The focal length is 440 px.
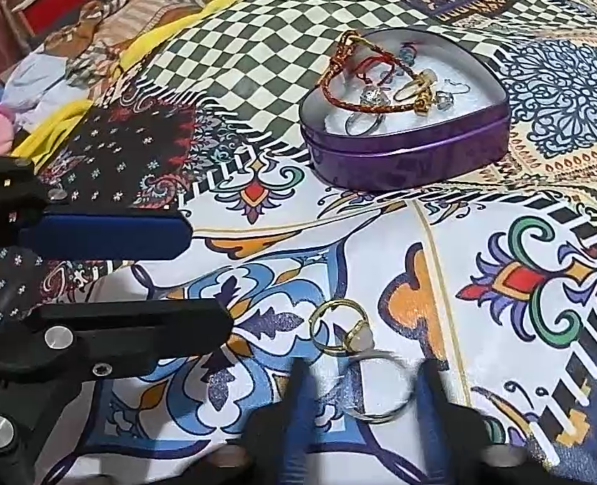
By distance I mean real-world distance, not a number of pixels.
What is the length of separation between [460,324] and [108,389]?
0.115 m

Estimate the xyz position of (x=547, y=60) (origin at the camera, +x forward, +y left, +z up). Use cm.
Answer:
(22.5, -15.0, 11.6)

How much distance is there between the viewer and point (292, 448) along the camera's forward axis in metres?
0.086

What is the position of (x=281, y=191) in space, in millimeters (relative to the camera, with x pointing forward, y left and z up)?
(221, 9, 26)

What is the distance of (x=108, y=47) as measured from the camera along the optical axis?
697 millimetres

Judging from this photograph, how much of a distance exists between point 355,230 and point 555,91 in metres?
0.151

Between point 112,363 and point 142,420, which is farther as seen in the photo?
point 142,420

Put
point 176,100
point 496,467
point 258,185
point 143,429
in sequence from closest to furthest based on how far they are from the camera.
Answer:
point 496,467
point 143,429
point 258,185
point 176,100

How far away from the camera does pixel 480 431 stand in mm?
83

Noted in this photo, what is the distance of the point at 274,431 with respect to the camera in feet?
0.292

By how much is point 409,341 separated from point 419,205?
0.068 meters

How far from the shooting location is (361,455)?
107 mm

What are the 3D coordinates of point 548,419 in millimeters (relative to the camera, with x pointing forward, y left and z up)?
(103, -70, -50)

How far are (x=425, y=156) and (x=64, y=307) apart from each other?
0.517ft

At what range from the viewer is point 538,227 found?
0.138 metres

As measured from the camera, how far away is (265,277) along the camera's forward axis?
0.157m

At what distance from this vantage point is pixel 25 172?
0.136 metres

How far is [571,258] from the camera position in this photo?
12.9 centimetres

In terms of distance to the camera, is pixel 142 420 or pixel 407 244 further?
pixel 407 244

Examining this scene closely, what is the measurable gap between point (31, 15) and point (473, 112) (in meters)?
1.188

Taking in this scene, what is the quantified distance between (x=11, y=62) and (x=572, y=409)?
1842 mm

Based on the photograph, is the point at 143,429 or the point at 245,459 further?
the point at 143,429

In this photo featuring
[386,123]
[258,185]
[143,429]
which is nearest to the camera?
[143,429]
